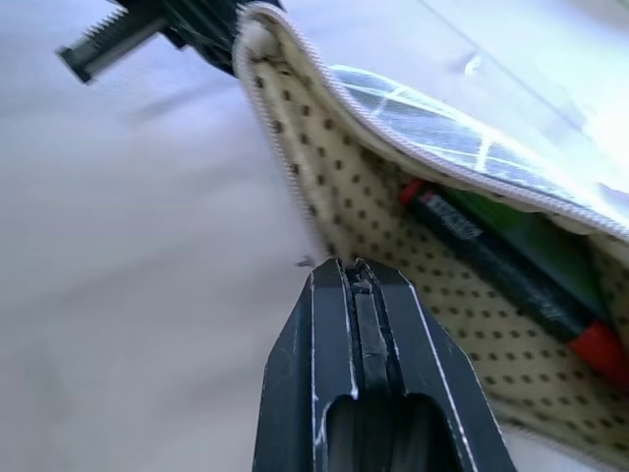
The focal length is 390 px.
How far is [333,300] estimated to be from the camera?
70 millimetres

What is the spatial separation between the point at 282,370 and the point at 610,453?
0.356ft

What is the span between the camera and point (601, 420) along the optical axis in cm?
10.6

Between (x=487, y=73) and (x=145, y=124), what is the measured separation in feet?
0.743

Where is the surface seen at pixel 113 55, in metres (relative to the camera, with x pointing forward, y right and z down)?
(0.152, -0.078, -0.071)

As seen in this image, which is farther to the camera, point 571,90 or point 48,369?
point 571,90

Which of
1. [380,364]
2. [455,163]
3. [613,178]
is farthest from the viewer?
[613,178]

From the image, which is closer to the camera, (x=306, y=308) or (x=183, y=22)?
(x=306, y=308)

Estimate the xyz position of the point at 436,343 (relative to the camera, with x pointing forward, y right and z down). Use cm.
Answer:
(6.4, 2.1, 1.8)

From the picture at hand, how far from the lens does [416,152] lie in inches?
3.50

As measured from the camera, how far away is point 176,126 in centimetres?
20.0

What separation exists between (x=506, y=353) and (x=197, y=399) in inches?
4.09

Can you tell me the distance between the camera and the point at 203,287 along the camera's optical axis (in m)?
0.157

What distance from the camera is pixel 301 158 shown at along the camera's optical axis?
0.355 feet

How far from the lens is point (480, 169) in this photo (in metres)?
0.086

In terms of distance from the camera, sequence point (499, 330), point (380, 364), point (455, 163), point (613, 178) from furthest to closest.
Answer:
1. point (613, 178)
2. point (499, 330)
3. point (455, 163)
4. point (380, 364)

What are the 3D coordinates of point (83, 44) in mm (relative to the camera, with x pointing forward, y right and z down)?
(147, -87, -74)

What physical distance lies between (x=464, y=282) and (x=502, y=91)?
19.1 centimetres

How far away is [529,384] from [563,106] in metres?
0.220

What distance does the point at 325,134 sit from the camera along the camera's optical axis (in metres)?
0.109

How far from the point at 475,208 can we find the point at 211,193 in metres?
0.114

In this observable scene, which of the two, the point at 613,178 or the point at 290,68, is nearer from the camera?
the point at 290,68

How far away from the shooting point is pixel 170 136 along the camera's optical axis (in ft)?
0.644
